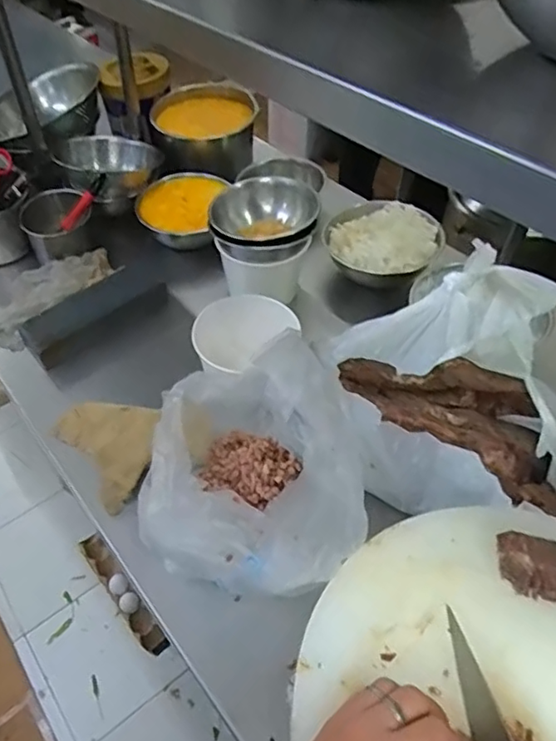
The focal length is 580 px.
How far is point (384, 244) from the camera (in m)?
0.85
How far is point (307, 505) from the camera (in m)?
0.54
